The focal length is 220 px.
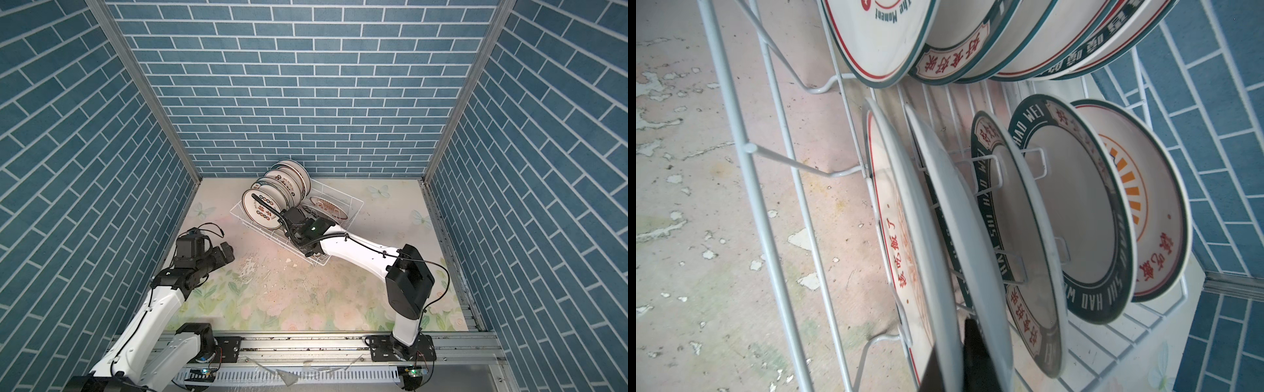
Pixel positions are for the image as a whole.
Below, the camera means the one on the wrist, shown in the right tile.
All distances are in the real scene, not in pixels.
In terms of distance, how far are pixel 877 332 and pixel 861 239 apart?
86 millimetres

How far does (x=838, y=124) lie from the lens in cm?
21.4

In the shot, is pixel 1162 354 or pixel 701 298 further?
pixel 1162 354

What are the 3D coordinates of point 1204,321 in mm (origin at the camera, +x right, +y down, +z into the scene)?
(580, 250, 512)

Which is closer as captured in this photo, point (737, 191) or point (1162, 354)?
point (737, 191)

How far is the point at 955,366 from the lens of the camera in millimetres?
66

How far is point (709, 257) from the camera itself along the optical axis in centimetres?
17.1

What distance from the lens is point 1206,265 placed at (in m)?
0.53

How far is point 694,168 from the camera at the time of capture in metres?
0.17

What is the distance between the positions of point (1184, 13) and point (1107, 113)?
0.26m

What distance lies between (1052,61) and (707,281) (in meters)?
0.33

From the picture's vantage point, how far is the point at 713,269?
17.2 centimetres

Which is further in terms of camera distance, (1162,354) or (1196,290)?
(1196,290)

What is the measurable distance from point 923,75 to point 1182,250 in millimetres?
246

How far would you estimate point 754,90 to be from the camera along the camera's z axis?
0.19 metres

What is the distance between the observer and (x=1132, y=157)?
0.20m

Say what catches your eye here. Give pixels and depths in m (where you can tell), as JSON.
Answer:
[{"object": "end plate", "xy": [888, 237], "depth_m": 0.193}, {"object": "dish rack", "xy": [748, 148]}]

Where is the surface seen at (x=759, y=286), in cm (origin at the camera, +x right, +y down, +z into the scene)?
(-16.2, 6.2, 18.3)
